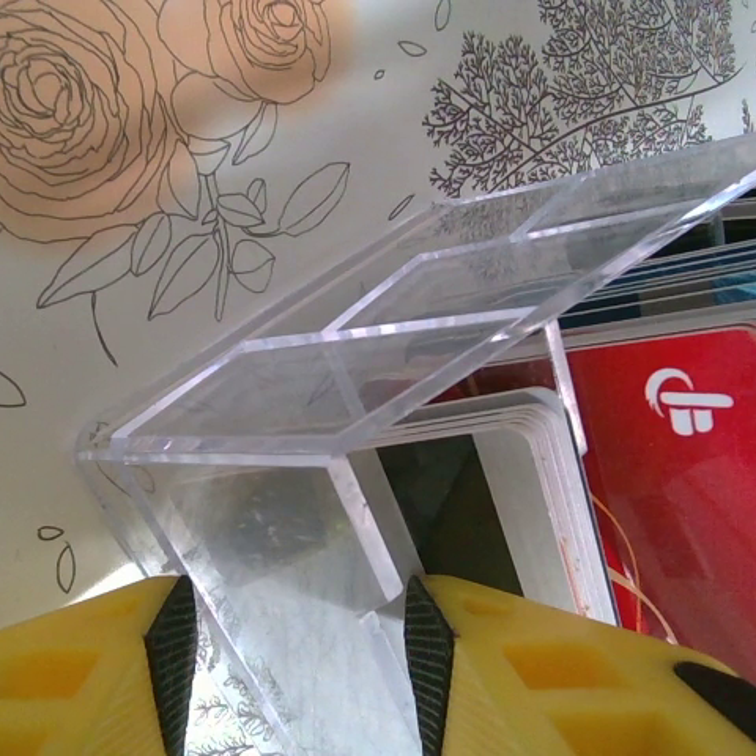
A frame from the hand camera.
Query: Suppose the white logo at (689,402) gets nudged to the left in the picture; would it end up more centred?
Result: Yes
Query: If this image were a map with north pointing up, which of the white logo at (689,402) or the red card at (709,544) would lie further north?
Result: The white logo
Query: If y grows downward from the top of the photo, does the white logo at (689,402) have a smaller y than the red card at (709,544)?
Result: Yes
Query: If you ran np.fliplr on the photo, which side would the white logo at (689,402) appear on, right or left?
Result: Left
